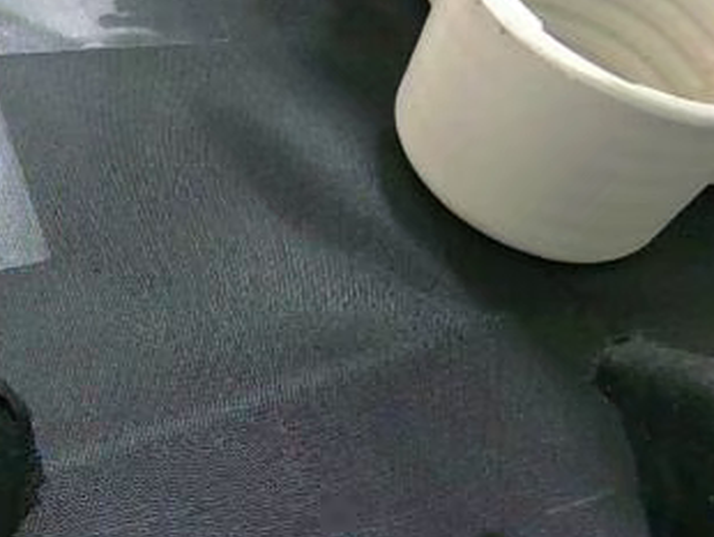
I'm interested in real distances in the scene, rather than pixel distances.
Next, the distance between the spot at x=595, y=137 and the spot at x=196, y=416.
approximately 78 millimeters
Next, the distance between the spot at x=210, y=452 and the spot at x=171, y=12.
approximately 108 millimeters
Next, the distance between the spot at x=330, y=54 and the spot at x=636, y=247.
approximately 78 millimeters
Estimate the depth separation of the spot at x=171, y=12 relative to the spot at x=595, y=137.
approximately 49 millimeters
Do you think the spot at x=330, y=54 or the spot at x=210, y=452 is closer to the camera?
the spot at x=210, y=452
